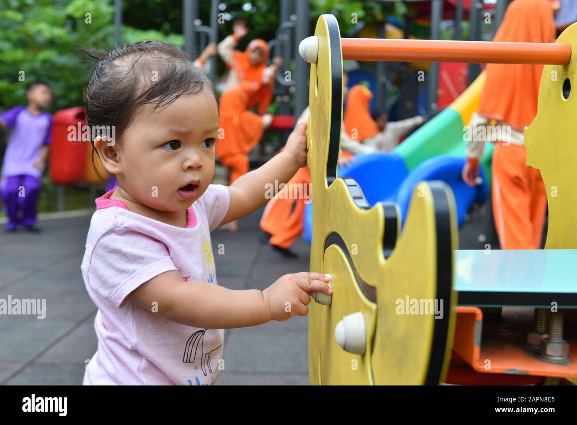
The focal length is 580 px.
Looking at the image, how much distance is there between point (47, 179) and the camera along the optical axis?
32.3 ft

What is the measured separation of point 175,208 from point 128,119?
20cm

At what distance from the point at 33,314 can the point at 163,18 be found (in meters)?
10.7

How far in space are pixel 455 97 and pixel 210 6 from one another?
287 inches

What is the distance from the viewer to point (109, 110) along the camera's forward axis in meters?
1.15

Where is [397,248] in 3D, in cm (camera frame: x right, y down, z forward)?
(14, 4, 72)

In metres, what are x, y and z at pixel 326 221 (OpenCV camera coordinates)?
(0.08, 0.02, 1.23)

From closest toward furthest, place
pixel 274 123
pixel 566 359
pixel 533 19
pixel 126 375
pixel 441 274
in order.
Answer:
pixel 441 274, pixel 566 359, pixel 126 375, pixel 533 19, pixel 274 123

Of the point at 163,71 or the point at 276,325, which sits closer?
the point at 163,71

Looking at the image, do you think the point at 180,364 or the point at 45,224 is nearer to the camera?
the point at 180,364

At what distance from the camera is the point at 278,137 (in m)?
12.4

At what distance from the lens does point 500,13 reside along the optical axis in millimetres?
3902

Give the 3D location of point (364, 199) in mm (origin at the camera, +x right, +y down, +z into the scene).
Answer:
(129, -23, 986)

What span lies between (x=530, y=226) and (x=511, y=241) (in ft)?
0.40

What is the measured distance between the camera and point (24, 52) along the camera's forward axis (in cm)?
903

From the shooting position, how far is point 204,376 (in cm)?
128

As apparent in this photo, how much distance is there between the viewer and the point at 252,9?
475 inches

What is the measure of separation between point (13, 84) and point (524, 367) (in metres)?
9.44

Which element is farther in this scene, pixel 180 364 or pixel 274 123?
pixel 274 123

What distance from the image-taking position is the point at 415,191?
2.20 feet

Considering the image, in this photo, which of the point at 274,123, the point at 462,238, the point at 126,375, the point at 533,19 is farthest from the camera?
the point at 274,123

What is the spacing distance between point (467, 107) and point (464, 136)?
1.05 feet

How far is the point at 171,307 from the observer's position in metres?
1.07
